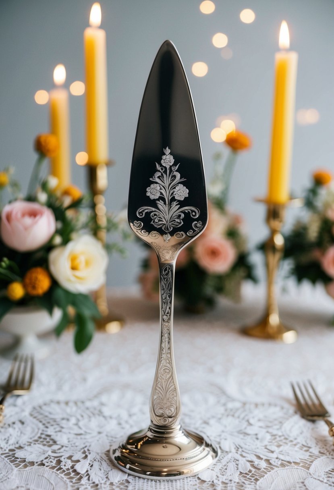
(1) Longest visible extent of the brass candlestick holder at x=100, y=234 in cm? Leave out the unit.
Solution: 17.4
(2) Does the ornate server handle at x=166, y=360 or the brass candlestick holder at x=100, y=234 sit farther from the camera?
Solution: brass candlestick holder
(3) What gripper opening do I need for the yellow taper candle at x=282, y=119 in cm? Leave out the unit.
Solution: 2.0
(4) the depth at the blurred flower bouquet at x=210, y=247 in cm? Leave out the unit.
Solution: 74.3
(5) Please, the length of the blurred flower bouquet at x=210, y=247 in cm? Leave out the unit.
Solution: 19.7
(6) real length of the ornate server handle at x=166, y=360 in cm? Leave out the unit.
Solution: 10.8
